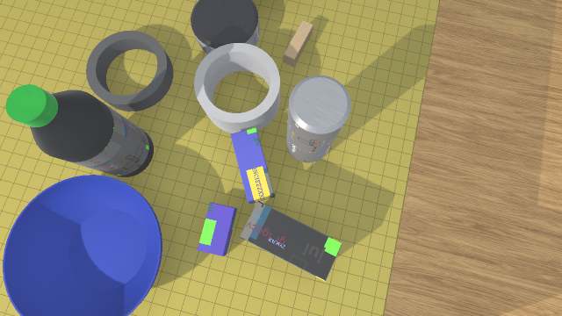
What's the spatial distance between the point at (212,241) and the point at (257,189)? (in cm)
7.6 centimetres.
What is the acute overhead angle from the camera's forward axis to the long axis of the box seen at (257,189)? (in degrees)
15 deg.
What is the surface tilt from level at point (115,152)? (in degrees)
90 deg.
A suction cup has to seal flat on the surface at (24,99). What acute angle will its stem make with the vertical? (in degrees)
0 deg.
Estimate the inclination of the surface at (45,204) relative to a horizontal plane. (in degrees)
68 deg.
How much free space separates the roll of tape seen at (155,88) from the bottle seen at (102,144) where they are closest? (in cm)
2.0 centimetres.
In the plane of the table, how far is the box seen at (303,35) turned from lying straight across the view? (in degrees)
63 deg.
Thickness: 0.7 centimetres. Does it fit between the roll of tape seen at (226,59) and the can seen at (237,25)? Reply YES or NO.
NO.
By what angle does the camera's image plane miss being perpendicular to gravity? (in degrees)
12 deg.
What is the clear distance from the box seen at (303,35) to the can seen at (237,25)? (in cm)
4.3 centimetres.
